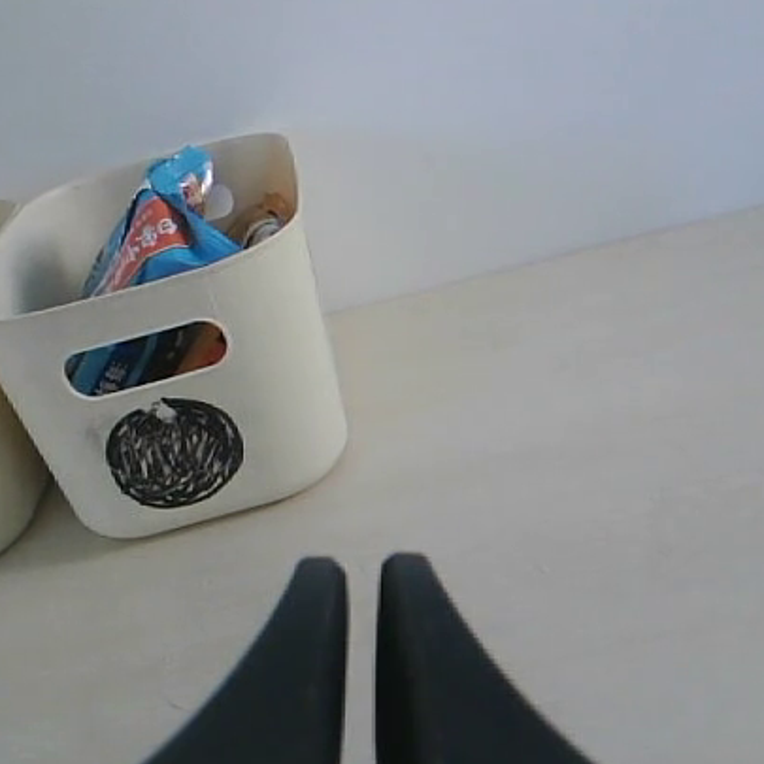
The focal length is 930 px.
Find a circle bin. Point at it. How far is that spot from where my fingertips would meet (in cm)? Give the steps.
Where the fingertips would meet: at (364, 619), depth ≈ 12.0 cm
Circle bin: at (287, 363), depth ≈ 45.9 cm
Ahead = object depth - fingertip depth = 45.9 - 12.0 = 33.9 cm
Right of the fingertips ≈ -4.0 cm
Down from the fingertips ≈ -3.7 cm
Straight-line distance = √(ahead² + right² + down²) = √(33.9² + (-4.0)² + (-3.7)²) = 34.3 cm
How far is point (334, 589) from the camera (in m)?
0.11
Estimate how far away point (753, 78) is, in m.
0.63
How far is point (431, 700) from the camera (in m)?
0.08
